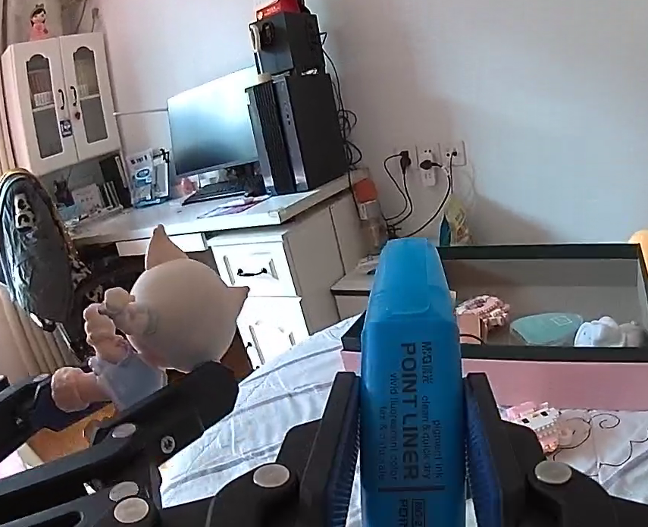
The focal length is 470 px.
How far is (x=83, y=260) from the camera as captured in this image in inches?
74.77

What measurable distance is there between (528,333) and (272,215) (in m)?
0.965

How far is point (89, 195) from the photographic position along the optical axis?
235.4 centimetres

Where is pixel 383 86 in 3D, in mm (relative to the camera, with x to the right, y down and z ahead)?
(192, -613, 1532)

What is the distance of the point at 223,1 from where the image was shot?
5.725 ft

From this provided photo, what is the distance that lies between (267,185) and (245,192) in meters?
0.184

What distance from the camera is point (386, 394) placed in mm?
103

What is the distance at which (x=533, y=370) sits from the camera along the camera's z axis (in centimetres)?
33.1

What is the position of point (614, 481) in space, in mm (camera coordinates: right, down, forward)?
(185, 147, 240)

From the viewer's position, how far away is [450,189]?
152.8 centimetres

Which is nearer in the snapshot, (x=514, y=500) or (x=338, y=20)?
(x=514, y=500)

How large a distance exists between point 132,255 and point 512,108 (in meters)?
1.445

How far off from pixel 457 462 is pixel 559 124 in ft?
4.758

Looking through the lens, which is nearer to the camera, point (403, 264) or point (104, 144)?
point (403, 264)

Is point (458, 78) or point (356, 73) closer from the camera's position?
point (458, 78)

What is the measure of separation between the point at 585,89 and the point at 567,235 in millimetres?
487

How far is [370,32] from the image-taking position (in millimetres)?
1486

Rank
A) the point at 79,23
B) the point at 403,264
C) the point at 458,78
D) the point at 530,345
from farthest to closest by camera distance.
the point at 79,23 > the point at 458,78 > the point at 530,345 > the point at 403,264

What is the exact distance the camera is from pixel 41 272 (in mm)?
1502

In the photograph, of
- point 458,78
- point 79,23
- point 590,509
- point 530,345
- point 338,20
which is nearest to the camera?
point 590,509

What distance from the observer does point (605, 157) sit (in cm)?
122.9

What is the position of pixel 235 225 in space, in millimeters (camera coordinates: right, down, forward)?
(-261, -110, 1352)

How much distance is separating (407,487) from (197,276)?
9.3cm
